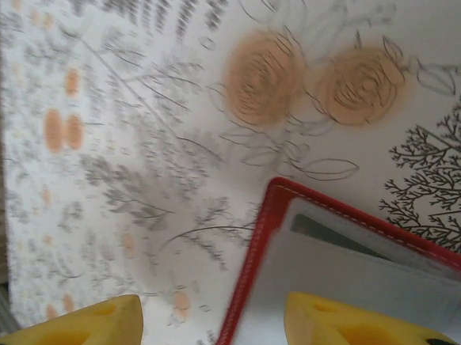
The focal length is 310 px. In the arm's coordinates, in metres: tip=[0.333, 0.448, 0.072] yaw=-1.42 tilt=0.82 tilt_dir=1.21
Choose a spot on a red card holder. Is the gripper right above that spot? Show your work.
Red card holder: pixel (283, 190)
Going straight down, the gripper lands at: (296, 265)
Offset right in the picture: about -0.005 m
Offset up in the picture: about 0.032 m
Picture right, in the arm's axes = (cos(yaw), sin(yaw)) = (cos(-1.42), sin(-1.42)) = (0.150, -0.989)
Picture up, in the arm's axes = (-sin(yaw), cos(yaw)) = (0.989, 0.150)
Move = offset right * picture right + offset up * picture up = -0.005 * (0.150, -0.989) + 0.032 * (0.989, 0.150) = (0.031, 0.010) m
New position = tip + move = (0.333, 0.448) + (0.031, 0.010) = (0.364, 0.458) m
Length of the move = sqrt(0.031^2 + 0.010^2) = 0.033 m
Lined up (within 0.02 m)? 0.033 >= 0.02, so no
